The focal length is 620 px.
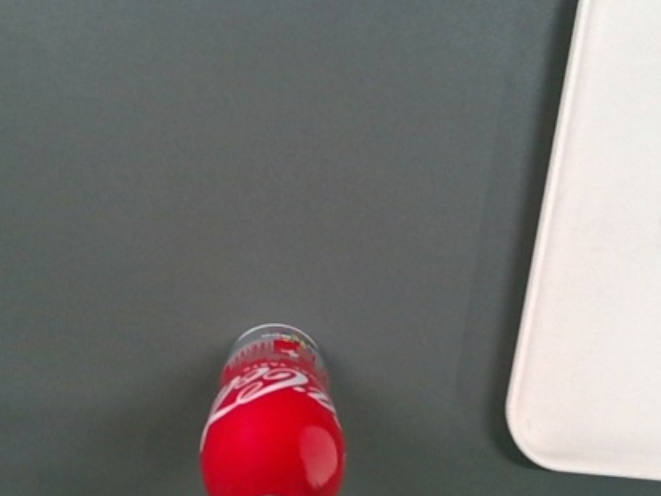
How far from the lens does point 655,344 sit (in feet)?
1.110

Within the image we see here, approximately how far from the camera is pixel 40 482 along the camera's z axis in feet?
1.008

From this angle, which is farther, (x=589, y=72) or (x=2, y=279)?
(x=589, y=72)

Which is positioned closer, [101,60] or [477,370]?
[101,60]

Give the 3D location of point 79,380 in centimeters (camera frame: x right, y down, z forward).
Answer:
(-12.9, 6.8, 30.5)

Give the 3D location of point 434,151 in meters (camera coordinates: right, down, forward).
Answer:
(0.051, -0.047, 0.315)

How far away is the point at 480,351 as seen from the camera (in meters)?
0.328

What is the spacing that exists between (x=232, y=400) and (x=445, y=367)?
153 mm

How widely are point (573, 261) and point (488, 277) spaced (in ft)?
0.148

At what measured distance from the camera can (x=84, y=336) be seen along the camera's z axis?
0.993 ft

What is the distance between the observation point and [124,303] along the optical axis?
30.4cm

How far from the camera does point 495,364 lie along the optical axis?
33.0cm

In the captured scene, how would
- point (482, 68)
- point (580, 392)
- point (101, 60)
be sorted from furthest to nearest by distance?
point (580, 392), point (482, 68), point (101, 60)

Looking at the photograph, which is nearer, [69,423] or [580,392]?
[69,423]

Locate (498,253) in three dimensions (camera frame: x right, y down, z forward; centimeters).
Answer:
(8.6, 0.4, 32.4)

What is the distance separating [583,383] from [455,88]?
17.0 centimetres

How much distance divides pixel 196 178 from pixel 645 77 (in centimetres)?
22.9

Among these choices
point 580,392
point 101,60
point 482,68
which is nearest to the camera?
point 101,60

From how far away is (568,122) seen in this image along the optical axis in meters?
0.321

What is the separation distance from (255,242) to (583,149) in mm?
172

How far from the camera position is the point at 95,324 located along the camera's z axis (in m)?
0.303

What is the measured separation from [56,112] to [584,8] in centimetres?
25.7

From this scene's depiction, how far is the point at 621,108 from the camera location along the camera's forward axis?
0.324 meters
